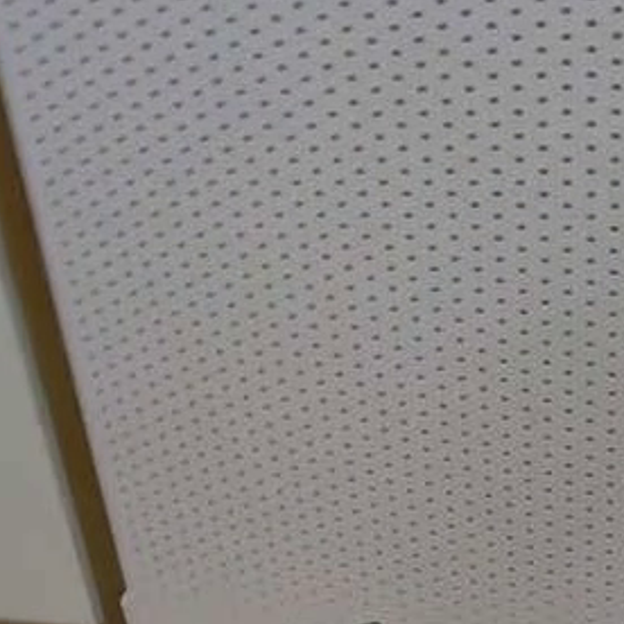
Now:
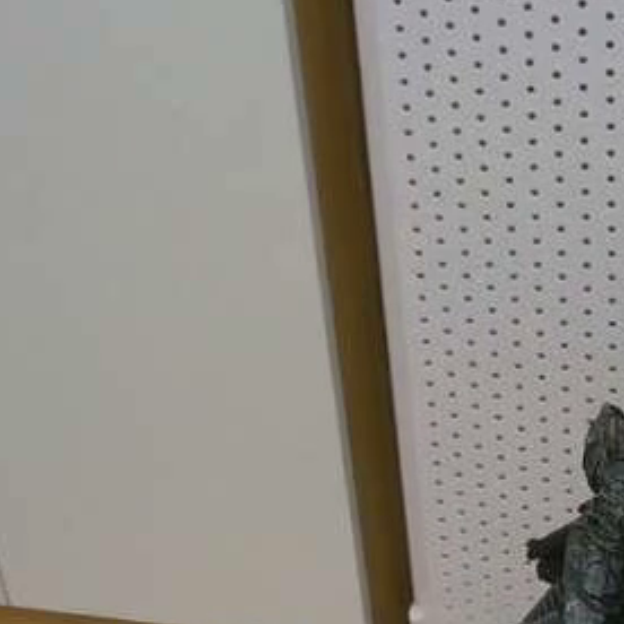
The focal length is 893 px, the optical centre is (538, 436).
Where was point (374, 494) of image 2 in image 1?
[82, 499]
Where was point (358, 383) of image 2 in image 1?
[55, 407]
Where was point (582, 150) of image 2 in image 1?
[186, 225]
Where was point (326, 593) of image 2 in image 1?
[50, 585]
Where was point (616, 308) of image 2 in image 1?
[233, 350]
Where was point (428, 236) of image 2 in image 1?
[78, 292]
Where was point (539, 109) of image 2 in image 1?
[148, 193]
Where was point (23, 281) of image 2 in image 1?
out of view
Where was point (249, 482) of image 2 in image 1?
out of view
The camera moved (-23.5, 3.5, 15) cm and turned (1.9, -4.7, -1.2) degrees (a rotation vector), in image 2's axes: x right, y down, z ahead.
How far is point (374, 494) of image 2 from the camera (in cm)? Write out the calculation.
Match in image 1: (82, 499)
Lens distortion: small
With the camera's turn undone = (82, 499) rotated by (-1.9, 4.7, 1.2) degrees = (168, 517)
Parallax in x = 168 − 374 = -206 px
Pixels from centre = 168 − 538 = -370 px
Depth = (focal length × move right − pixels from centre × move ahead) / parallax = (893 × (-23.5) − (-370) × 15) / (-206) = (-20985.5 − (-5550)) / (-206) = -15435.5 / (-206) = 74.9 cm
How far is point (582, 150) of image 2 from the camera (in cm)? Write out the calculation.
Match in image 1: (186, 225)
Lens distortion: small
With the camera's turn undone = (186, 225) rotated by (-1.9, 4.7, 1.2) degrees = (274, 255)
Parallax in x = 274 − 582 = -308 px
Pixels from centre = 274 − 538 = -264 px
Depth = (focal length × move right − pixels from centre × move ahead) / parallax = (893 × (-23.5) − (-264) × 15) / (-308) = (-20985.5 − (-3960)) / (-308) = -17025.5 / (-308) = 55.3 cm
